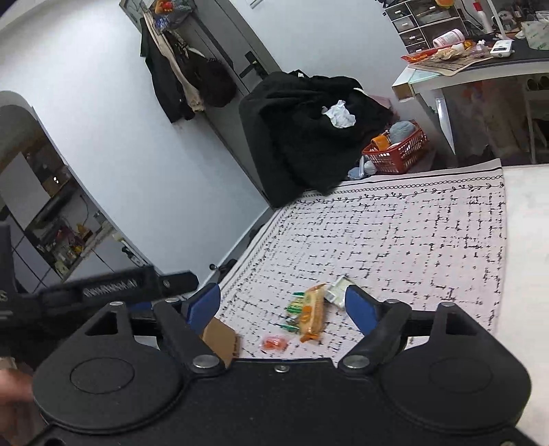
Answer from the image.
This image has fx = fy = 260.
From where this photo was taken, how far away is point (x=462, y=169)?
454 mm
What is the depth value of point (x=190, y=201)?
1570 mm
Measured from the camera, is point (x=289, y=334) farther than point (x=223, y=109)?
nope
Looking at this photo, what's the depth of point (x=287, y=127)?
707 mm
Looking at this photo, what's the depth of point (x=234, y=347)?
484 mm
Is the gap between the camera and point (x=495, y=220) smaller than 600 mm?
yep
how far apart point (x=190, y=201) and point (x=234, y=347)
1259 mm
